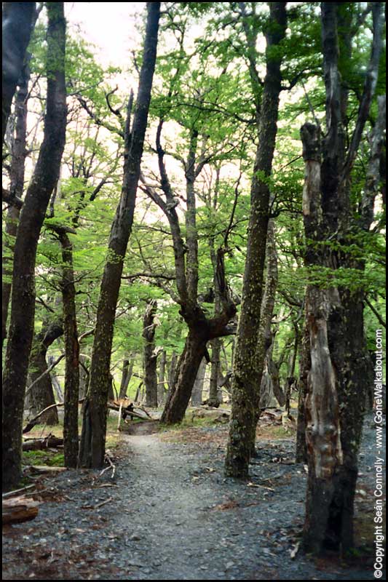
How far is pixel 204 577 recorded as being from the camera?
392 cm

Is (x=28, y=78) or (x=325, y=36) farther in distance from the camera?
(x=28, y=78)

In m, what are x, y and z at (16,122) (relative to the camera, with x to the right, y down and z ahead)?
(-4.43, -4.21, 10.27)

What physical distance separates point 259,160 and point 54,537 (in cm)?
707

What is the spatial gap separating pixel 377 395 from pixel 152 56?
7.87 m

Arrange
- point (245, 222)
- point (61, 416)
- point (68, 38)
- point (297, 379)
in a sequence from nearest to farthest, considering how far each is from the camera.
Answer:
1. point (68, 38)
2. point (245, 222)
3. point (61, 416)
4. point (297, 379)

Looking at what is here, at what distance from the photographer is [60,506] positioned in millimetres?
6031

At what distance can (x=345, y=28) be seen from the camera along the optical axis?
5.46 meters

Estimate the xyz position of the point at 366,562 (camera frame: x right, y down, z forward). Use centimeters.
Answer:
(161, 253, 383)

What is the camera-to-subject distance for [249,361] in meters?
8.00

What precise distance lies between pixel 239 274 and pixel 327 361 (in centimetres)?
1239

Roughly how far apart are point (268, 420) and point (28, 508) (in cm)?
1321

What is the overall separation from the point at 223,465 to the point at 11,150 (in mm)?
9105

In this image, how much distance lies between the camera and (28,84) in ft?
36.5

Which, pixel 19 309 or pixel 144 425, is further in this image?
pixel 144 425

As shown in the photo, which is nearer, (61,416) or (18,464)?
(18,464)

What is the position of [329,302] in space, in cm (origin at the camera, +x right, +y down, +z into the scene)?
(146, 12, 443)

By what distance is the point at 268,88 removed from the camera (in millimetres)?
8086

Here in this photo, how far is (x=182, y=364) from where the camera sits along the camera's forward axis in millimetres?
14648

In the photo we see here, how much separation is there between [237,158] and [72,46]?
603 cm

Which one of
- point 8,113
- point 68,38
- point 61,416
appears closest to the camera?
point 8,113

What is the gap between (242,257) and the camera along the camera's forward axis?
15.9 m

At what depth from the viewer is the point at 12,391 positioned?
22.1 ft
